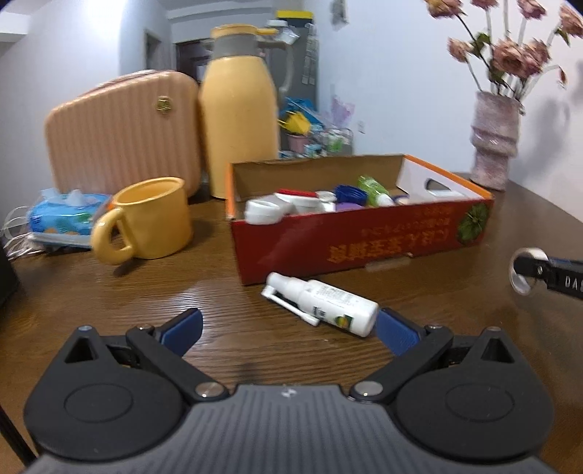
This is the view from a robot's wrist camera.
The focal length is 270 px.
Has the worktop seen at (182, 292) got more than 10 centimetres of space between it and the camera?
yes
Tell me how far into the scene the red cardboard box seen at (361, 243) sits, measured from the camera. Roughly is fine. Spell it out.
twenty-six centimetres
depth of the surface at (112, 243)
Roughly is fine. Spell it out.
thirty-five centimetres
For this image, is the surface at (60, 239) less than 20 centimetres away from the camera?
no
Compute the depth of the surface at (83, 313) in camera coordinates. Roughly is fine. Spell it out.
twenty-two centimetres
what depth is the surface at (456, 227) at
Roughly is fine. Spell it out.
twenty-eight centimetres
